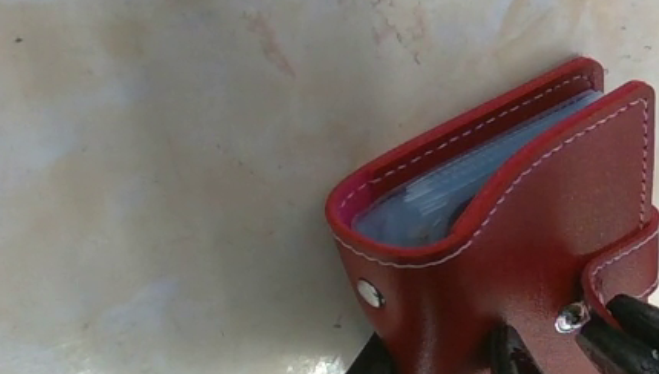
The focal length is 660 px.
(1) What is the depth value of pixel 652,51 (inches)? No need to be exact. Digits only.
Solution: 6
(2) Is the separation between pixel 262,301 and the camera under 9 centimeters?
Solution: no
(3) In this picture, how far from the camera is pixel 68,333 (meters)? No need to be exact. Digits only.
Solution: 0.12
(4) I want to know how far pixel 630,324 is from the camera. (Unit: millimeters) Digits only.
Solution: 130
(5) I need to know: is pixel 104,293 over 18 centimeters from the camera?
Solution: no
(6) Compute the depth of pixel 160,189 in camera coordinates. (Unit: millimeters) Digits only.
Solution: 112
